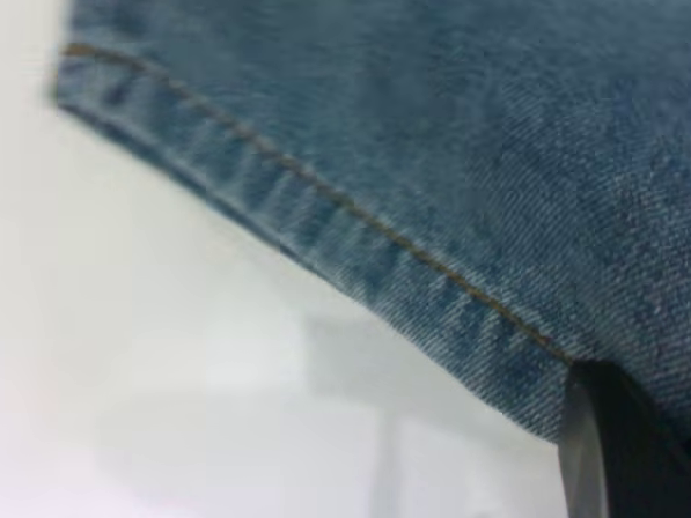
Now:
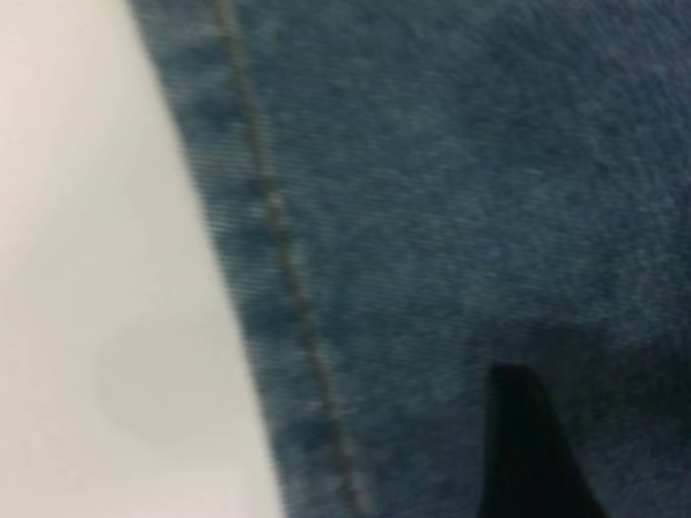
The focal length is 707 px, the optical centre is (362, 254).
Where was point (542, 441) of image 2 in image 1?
on the gripper
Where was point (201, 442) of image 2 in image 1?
out of view
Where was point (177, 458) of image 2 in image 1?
out of view
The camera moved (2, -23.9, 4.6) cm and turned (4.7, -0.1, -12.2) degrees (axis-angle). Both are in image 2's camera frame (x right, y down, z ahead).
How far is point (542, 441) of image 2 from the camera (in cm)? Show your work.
Same point in image 1: it moves with the camera, so can't triangulate
Depth ≈ 9.9 cm
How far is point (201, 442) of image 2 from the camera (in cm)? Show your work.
Same point in image 1: out of view, so can't triangulate
Depth ≈ 12.3 cm
